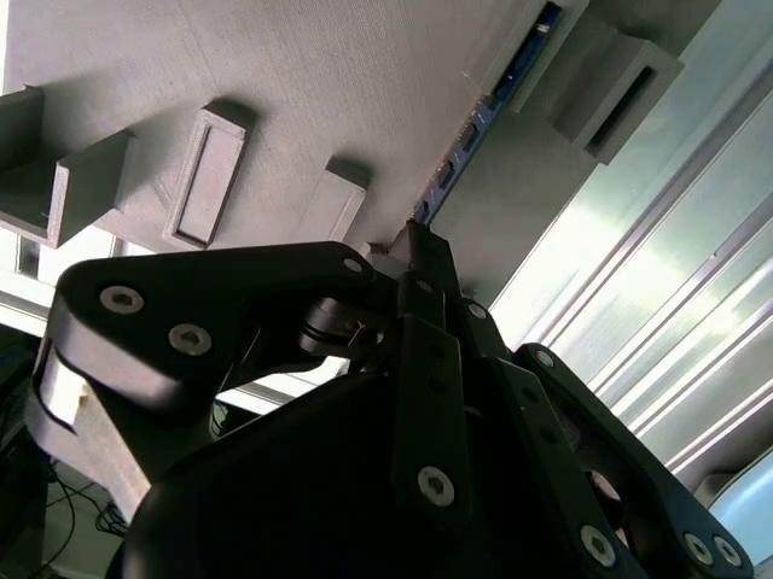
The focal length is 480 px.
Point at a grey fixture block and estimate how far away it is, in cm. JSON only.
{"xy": [224, 123], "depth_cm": 16.6}
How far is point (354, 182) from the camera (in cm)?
17.7
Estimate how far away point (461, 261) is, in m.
0.204
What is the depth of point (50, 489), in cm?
155.4
